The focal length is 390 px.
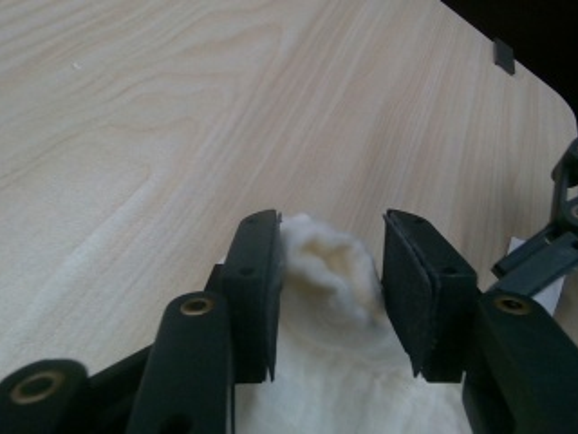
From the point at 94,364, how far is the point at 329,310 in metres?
0.06

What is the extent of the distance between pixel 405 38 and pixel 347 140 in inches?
5.22

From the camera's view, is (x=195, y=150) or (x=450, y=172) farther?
(x=450, y=172)

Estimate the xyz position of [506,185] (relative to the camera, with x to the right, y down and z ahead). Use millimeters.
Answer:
(133, -19, 237)

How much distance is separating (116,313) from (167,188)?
1.83 inches

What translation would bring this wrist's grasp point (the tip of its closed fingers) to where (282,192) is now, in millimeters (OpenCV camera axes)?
(-14, -17, 47)

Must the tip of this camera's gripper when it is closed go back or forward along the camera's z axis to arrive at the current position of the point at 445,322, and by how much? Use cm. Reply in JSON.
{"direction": "back", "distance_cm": 4.4}

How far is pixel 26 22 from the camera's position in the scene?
0.487 feet

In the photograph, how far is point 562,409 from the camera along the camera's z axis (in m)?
0.05

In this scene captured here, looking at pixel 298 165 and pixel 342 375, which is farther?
pixel 298 165

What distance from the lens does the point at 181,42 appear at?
17.9cm

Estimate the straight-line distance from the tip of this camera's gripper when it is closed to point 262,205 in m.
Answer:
0.05

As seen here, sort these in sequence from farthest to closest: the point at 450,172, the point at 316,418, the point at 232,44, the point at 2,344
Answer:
the point at 450,172, the point at 232,44, the point at 316,418, the point at 2,344

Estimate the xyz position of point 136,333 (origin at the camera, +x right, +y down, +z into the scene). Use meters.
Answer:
(-0.044, 0.033, 0.112)

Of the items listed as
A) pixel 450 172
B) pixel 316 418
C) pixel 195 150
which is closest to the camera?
pixel 316 418

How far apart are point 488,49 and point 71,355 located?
14.72 inches

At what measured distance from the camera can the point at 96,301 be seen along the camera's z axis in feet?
0.37

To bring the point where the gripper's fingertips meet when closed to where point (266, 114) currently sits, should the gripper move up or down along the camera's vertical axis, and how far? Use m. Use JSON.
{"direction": "up", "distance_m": 0.054}

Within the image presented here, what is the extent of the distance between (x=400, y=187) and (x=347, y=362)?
0.10m

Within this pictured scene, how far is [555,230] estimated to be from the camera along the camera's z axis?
0.395 feet

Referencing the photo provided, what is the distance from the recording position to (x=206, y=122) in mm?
162

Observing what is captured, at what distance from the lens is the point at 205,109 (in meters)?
0.17

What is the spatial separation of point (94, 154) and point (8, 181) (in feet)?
0.09

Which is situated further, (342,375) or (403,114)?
(403,114)

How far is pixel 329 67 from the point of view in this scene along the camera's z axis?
219 mm

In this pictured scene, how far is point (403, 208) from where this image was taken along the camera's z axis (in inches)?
7.39

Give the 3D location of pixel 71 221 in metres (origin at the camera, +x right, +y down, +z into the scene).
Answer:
(-0.066, 0.001, 0.120)
